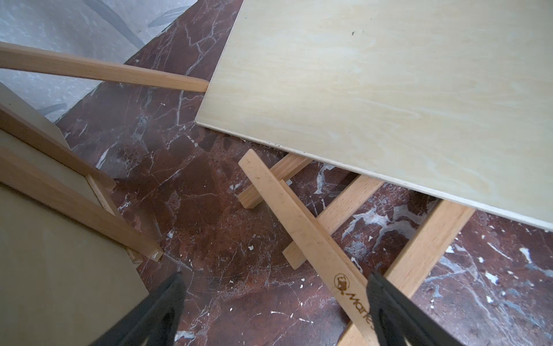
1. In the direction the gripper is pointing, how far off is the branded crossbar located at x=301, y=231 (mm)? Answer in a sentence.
To be level with the branded crossbar located at x=301, y=231, the gripper must still advance 59 mm.
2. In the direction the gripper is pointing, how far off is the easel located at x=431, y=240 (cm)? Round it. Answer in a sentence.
The easel located at x=431, y=240 lies ahead of the gripper tips, along the gripper axis, by 5 cm.
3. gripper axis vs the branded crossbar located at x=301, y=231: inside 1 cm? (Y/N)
N
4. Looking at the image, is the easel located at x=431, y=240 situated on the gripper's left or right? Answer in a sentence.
In this image, the easel located at x=431, y=240 sits on the gripper's right.
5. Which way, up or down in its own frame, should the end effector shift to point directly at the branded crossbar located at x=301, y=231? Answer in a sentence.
In the tool frame, pointing straight at the branded crossbar located at x=301, y=231 requires the gripper to move down.
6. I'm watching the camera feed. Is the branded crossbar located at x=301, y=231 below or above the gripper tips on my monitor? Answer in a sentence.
The branded crossbar located at x=301, y=231 appears above the gripper tips in the image.
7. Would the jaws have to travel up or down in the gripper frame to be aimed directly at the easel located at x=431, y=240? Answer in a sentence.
To aim directly at the easel located at x=431, y=240, the end effector must shift, in its own frame, down.
